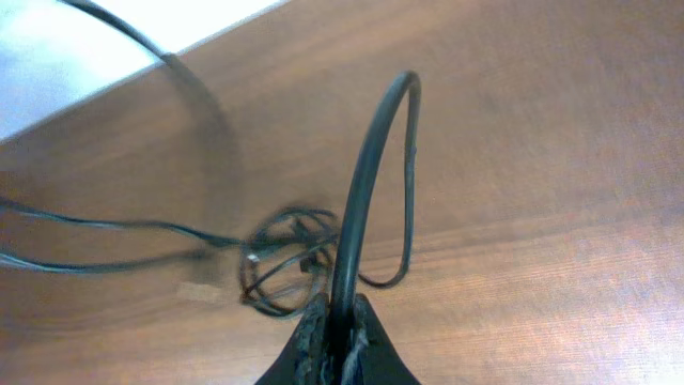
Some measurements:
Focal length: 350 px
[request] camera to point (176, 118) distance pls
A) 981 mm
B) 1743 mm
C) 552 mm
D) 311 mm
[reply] C)
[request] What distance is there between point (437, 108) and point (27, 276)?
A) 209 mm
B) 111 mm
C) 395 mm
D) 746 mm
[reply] D)
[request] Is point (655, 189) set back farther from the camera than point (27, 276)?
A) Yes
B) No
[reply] B)
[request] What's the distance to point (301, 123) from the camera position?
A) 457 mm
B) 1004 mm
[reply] A)
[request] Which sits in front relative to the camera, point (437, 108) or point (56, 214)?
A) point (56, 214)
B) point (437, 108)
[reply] B)
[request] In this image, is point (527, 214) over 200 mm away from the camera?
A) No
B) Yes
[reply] B)
